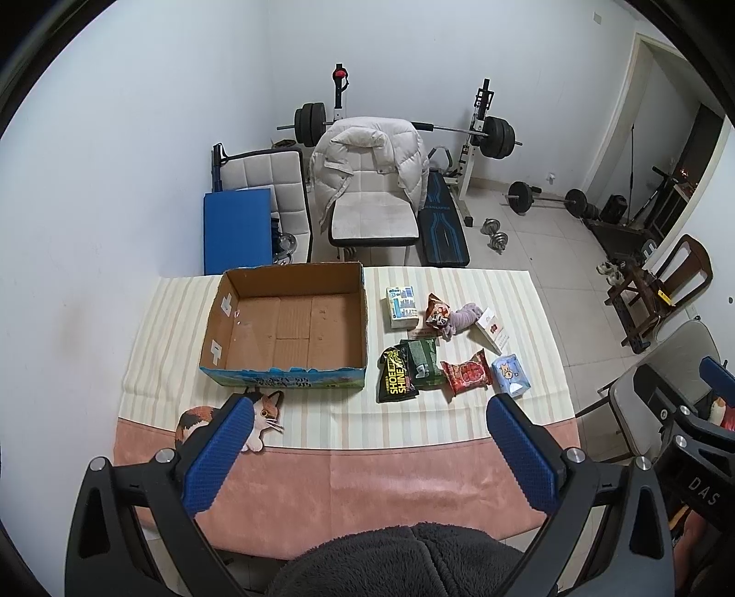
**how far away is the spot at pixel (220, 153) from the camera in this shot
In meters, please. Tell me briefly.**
From the viewpoint of this photo, the spot at pixel (220, 153) is 0.922 meters away.

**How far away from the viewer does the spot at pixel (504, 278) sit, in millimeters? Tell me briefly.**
From the lens, the spot at pixel (504, 278) is about 733 millimeters away.

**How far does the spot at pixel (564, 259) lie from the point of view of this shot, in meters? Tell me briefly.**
Seen from the camera, the spot at pixel (564, 259) lies at a depth of 1.784 meters.

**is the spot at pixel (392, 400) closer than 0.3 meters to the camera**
No.

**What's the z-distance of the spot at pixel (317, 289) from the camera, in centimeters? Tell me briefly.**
The camera sees the spot at pixel (317, 289) at a depth of 65.1 centimeters.

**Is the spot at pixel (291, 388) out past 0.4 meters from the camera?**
Yes.

